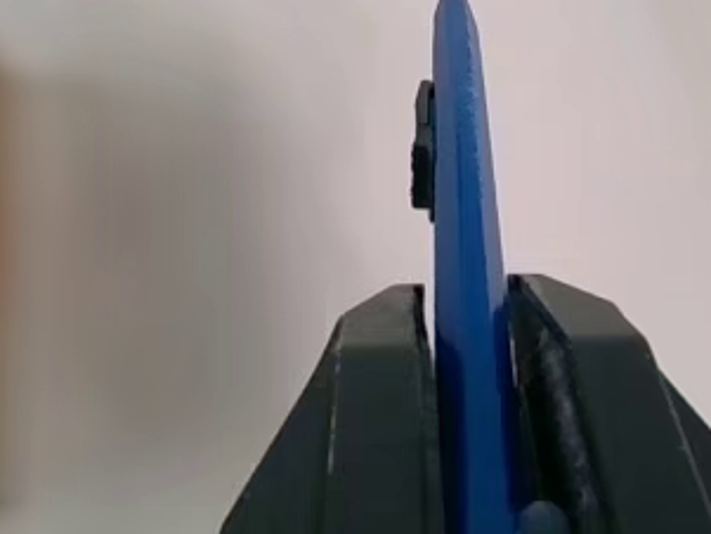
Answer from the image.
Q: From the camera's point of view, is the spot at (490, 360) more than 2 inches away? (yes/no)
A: Yes.
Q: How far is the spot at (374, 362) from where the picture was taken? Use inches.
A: 2.9 inches.
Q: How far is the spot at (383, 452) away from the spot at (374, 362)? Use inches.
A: 0.4 inches.
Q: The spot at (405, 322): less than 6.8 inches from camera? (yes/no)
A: Yes.
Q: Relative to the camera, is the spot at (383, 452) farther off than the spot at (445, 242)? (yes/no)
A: No.
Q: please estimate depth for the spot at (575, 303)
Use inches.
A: 3.3 inches.
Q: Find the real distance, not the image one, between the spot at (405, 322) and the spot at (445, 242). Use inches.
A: 0.6 inches.
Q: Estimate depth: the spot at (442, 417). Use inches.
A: 3.0 inches.
